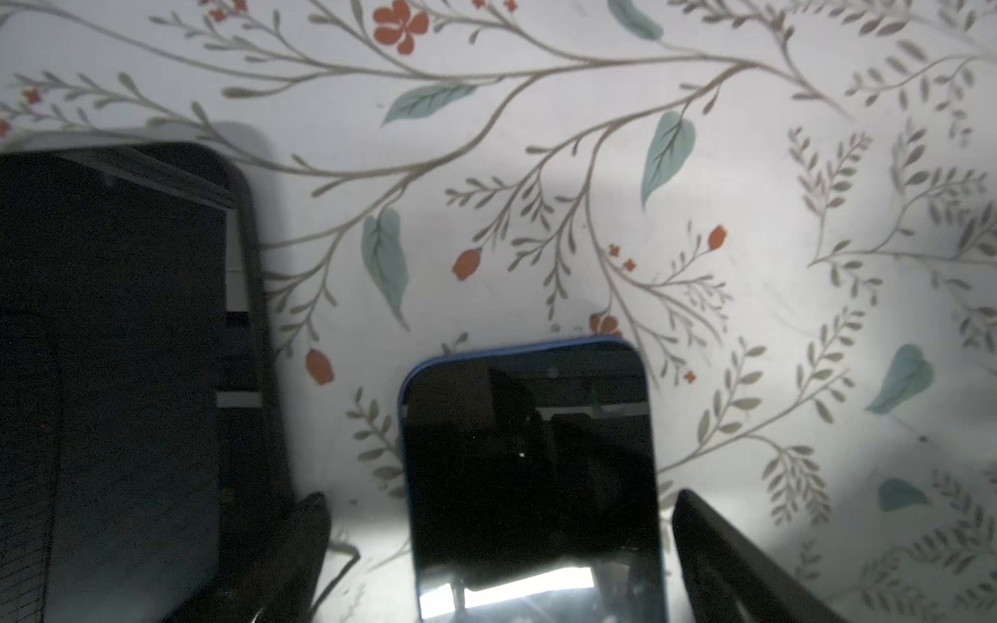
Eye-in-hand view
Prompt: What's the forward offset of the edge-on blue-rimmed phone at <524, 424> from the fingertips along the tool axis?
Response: Close to 17 mm.

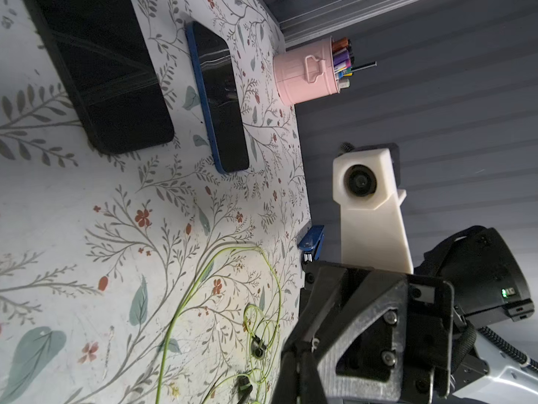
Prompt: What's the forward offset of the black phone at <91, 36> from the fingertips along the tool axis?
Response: Close to 135 mm.

